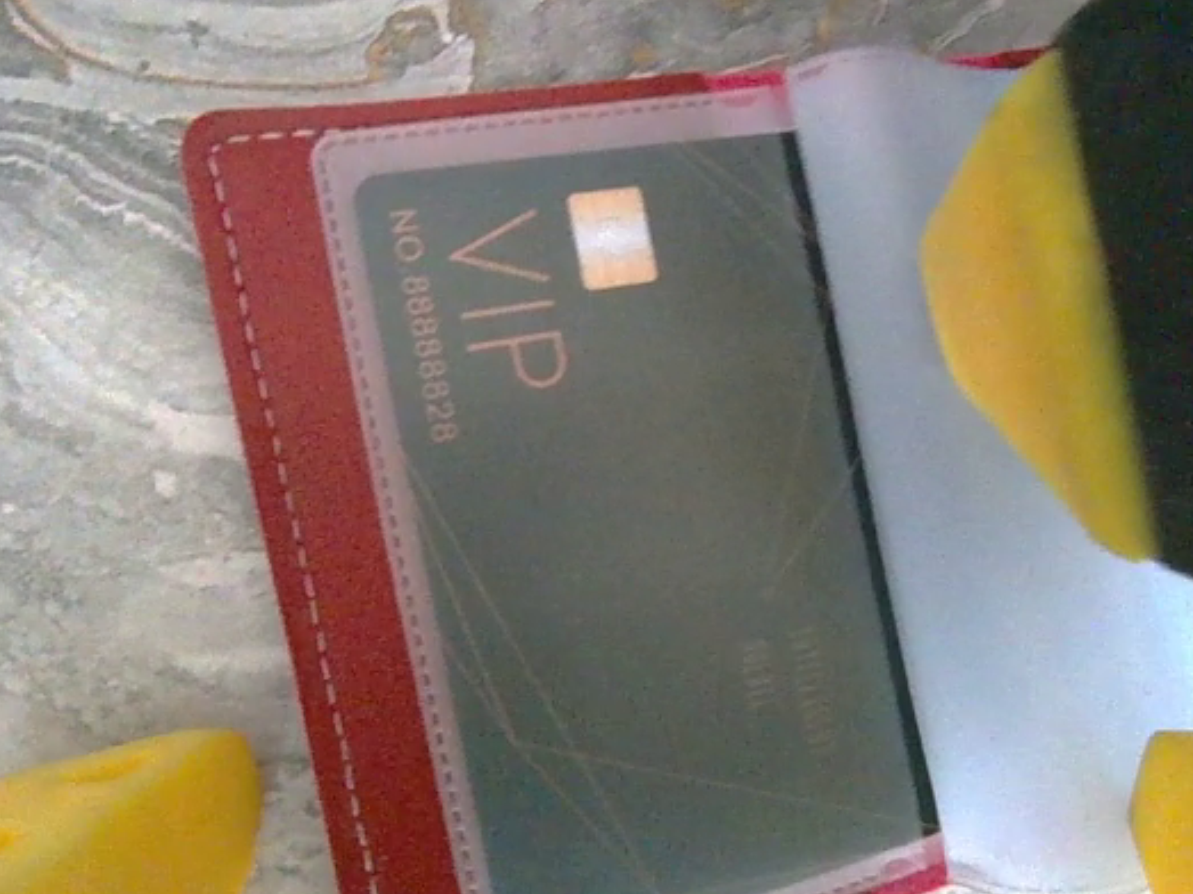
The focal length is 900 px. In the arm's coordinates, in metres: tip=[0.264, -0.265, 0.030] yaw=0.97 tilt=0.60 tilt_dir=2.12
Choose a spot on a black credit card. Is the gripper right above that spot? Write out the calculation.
Black credit card: pixel (651, 584)
Going straight down, the gripper lands at: (679, 767)
Gap right in the image ≈ -0.003 m
Gap up in the image ≈ 0.021 m
Image right, in the arm's axes = (cos(yaw), sin(yaw)) = (cos(0.97), sin(0.97)) = (0.565, 0.825)
Image up, in the arm's axes = (-sin(yaw), cos(yaw)) = (-0.825, 0.565)
Move = gap right * image right + gap up * image up = -0.003 * (0.565, 0.825) + 0.021 * (-0.825, 0.565) = (-0.019, 0.009) m
Goal = tip + move = (0.264, -0.265) + (-0.019, 0.009) = (0.245, -0.256) m
Distance to move = sqrt((-0.019)^2 + 0.009^2) = 0.021 m
Lined up (within 0.02 m)? 0.021 >= 0.02, so no
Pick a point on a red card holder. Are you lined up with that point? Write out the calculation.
Red card holder: pixel (263, 539)
Going straight down, the gripper lands at: (679, 767)
Gap right in the image ≈ -0.046 m
Gap up in the image ≈ 0.026 m
Image right, in the arm's axes = (cos(yaw), sin(yaw)) = (cos(0.97), sin(0.97)) = (0.565, 0.825)
Image up, in the arm's axes = (-sin(yaw), cos(yaw)) = (-0.825, 0.565)
Move = gap right * image right + gap up * image up = -0.046 * (0.565, 0.825) + 0.026 * (-0.825, 0.565) = (-0.047, -0.023) m
Goal = tip + move = (0.264, -0.265) + (-0.047, -0.023) = (0.217, -0.288) m
Distance to move = sqrt((-0.047)^2 + (-0.023)^2) = 0.052 m
Lined up (within 0.02 m)? 0.052 >= 0.02, so no
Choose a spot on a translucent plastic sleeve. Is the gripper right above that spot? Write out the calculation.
Translucent plastic sleeve: pixel (1013, 676)
Going straight down, the gripper lands at: (679, 767)
Gap right in the image ≈ 0.041 m
Gap up in the image ≈ 0.009 m
Image right, in the arm's axes = (cos(yaw), sin(yaw)) = (cos(0.97), sin(0.97)) = (0.565, 0.825)
Image up, in the arm's axes = (-sin(yaw), cos(yaw)) = (-0.825, 0.565)
Move = gap right * image right + gap up * image up = 0.041 * (0.565, 0.825) + 0.009 * (-0.825, 0.565) = (0.016, 0.039) m
Goal = tip + move = (0.264, -0.265) + (0.016, 0.039) = (0.280, -0.226) m
Distance to move = sqrt(0.016^2 + 0.039^2) = 0.042 m
Lined up (within 0.02 m)? 0.042 >= 0.02, so no
